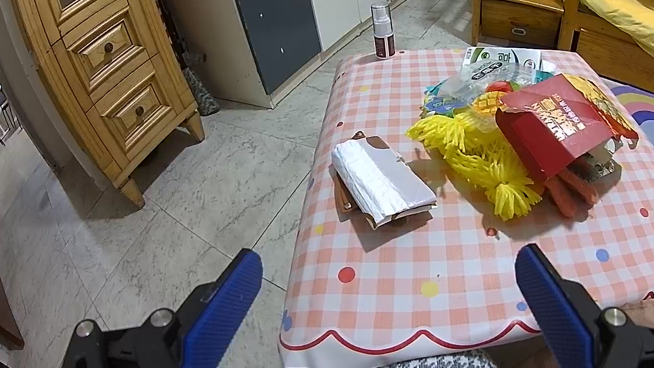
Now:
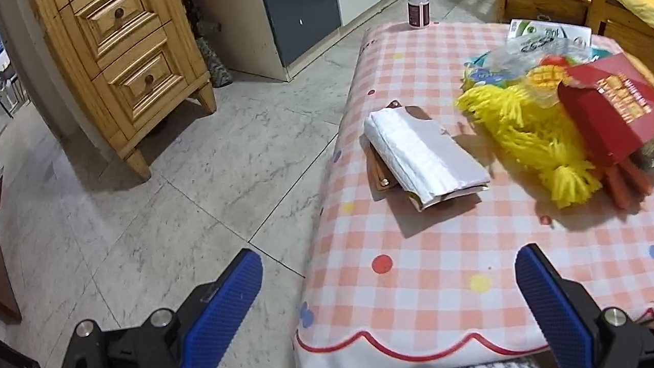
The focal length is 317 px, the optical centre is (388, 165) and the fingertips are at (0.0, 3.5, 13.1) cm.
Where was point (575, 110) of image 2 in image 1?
[510, 133]
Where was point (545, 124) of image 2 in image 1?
[492, 146]
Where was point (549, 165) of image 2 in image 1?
[492, 183]
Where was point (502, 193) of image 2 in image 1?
[452, 210]
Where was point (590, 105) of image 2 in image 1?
[523, 128]
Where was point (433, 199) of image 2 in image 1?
[385, 219]
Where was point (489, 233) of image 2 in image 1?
[439, 246]
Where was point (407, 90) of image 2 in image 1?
[371, 121]
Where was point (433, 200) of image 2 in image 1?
[385, 220]
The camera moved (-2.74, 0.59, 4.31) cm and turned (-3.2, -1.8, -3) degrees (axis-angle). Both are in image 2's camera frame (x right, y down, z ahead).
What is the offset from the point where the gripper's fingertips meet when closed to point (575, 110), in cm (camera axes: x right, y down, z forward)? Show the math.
Match in image 1: (510, 133)
Lens distortion: too large to triangulate
Depth ≈ 20.8 cm
Right of the camera ≈ 14.3 cm
Down from the camera ≈ -4.2 cm
From the fingertips = (right, down, depth) - fingertips = (14.3, -4.2, 20.8) - (0.0, 3.5, 13.1) = (14.3, -7.7, 7.7) cm
Between the fingers? no
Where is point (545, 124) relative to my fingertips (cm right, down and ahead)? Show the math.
Match in image 1: (492, 146)
Lens distortion: too large to triangulate
Depth ≈ 23.5 cm
Right of the camera ≈ 12.9 cm
Down from the camera ≈ -3.3 cm
From the fingertips = (right, down, depth) - fingertips = (12.9, -3.3, 23.5) - (0.0, 3.5, 13.1) = (12.9, -6.8, 10.4) cm
Between the fingers? no
